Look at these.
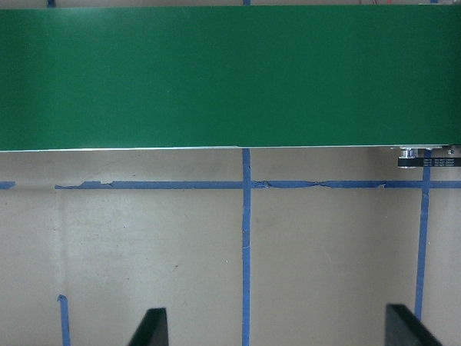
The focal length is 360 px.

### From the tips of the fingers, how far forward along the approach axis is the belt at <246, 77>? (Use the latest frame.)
241 millimetres

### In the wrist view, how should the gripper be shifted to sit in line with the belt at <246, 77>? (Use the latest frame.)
Left by 14 millimetres and up by 147 millimetres

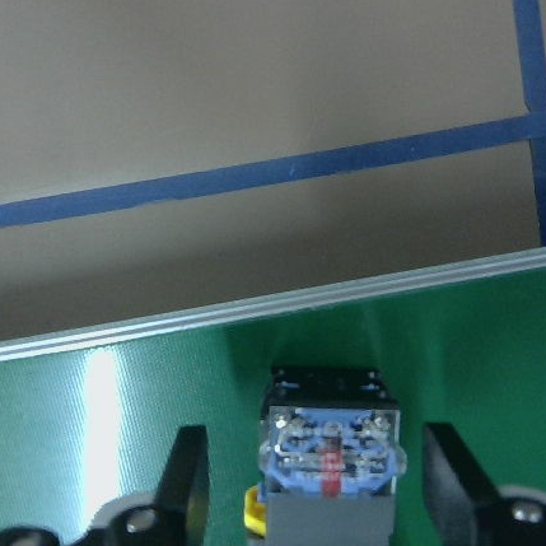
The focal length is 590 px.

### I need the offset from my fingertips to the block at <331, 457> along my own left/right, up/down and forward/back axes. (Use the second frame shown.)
Right by 5 millimetres, down by 1 millimetre and forward by 1 millimetre

